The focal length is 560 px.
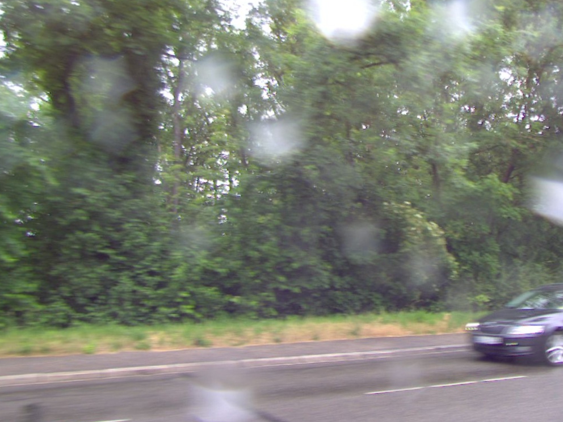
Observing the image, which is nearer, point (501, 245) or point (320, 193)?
point (320, 193)

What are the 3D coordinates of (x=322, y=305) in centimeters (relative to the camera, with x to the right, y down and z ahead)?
(114, 249, 1514)

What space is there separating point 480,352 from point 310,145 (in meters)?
5.52

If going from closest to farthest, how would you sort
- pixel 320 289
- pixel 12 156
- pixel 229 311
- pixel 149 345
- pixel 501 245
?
1. pixel 149 345
2. pixel 229 311
3. pixel 12 156
4. pixel 320 289
5. pixel 501 245

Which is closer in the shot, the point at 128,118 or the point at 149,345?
the point at 149,345

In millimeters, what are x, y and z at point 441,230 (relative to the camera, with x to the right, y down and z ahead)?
(5378, 606, 18461)

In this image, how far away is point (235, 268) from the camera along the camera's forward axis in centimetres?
1498

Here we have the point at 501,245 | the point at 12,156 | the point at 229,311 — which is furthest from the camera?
the point at 501,245

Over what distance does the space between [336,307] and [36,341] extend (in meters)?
7.40

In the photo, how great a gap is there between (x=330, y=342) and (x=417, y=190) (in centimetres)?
992

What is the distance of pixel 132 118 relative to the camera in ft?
46.5

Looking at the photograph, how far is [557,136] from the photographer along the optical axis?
18675 millimetres

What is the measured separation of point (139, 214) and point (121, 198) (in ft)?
1.92

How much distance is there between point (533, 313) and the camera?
32.9ft

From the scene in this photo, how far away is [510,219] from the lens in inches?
769

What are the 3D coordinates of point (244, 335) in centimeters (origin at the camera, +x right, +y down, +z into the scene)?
(-72, 239, 1102)

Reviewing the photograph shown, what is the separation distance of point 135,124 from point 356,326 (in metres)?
7.08

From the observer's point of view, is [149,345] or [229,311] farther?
[229,311]

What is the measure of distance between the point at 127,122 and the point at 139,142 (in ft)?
1.89

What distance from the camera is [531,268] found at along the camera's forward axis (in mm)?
19612

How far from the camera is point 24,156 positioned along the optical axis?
11727 millimetres

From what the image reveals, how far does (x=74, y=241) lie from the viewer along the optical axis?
13.4 m

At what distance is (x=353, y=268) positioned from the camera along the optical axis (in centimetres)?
1651
